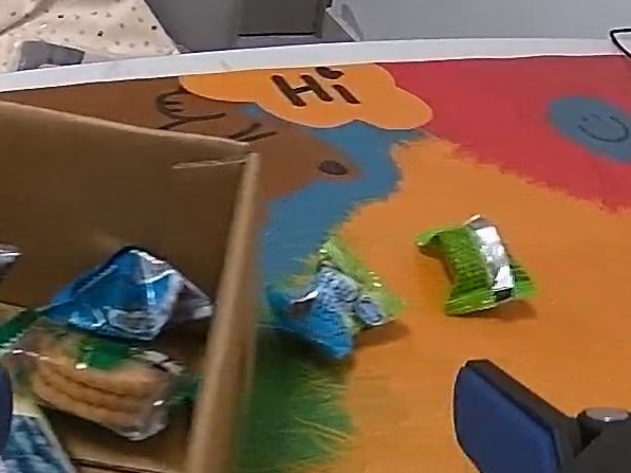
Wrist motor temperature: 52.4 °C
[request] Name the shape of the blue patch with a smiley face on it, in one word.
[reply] Oval
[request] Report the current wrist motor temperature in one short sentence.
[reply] The wrist motor temperature is 52.4 °C.
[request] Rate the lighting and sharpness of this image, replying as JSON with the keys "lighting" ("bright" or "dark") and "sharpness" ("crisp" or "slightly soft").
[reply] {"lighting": "bright", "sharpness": "slightly soft"}
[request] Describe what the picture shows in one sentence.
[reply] An open cardboard box holding wrapped snacks sits on a colourfully painted table, with two more small packets lying beside it.
[request] Could you tell me whether the blue packet @ 128,297 would fit into a gap 0.05m wide?
[reply] Yep
[request] The length of the blue packet @ 128,297 is what? Give it in meters. Use a full sentence.
[reply] The overall length of the blue packet @ 128,297 works out to 0.048m.
